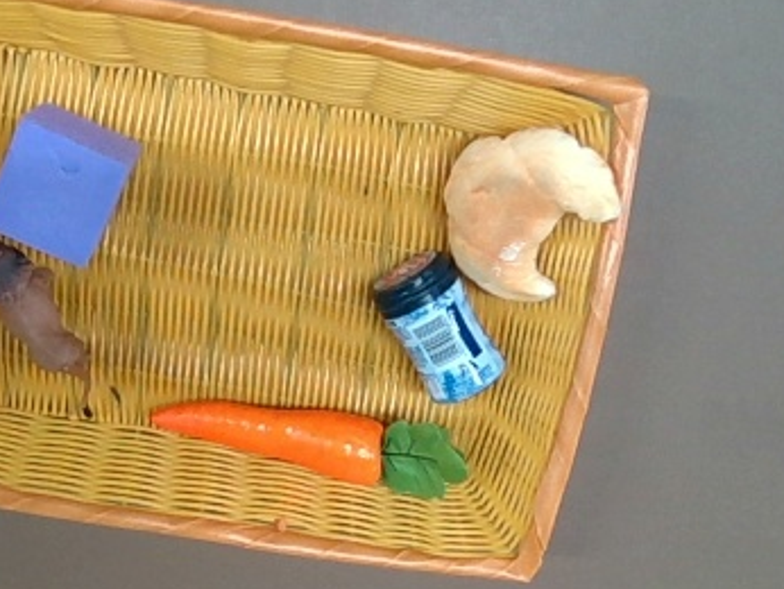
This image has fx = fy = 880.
How wide does the purple cube located at [66, 168] measure?
Answer:
58 mm.
Quick one: depth of the basket located at [302, 143]?
Answer:
500 mm.
Between the basket located at [302, 143] and the purple cube located at [66, 168], how far is it?
Answer:
136 mm.
